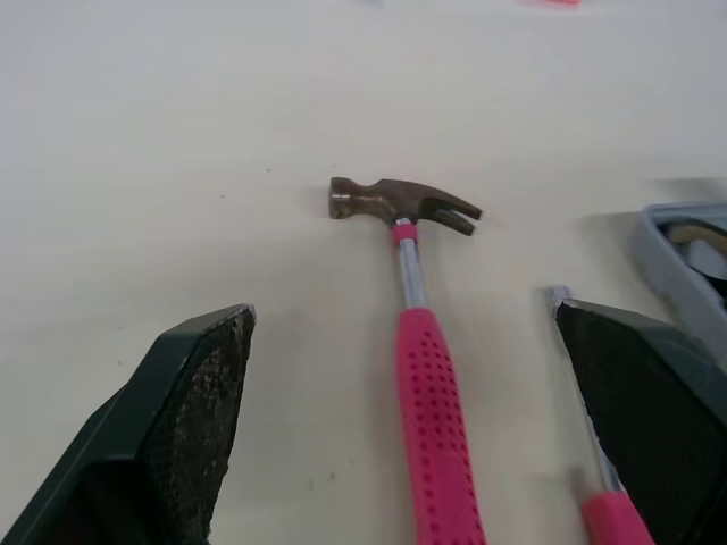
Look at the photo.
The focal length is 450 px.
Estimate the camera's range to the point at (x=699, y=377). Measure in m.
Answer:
About 0.063 meters.
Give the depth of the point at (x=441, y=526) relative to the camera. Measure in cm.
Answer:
About 12.5 centimeters.
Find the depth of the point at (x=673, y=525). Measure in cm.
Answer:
About 6.5 centimeters.
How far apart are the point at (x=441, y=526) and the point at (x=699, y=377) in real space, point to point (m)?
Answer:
About 0.088 meters.
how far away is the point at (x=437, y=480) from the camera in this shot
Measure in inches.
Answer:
About 5.3 inches.
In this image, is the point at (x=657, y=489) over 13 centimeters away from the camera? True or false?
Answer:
False.
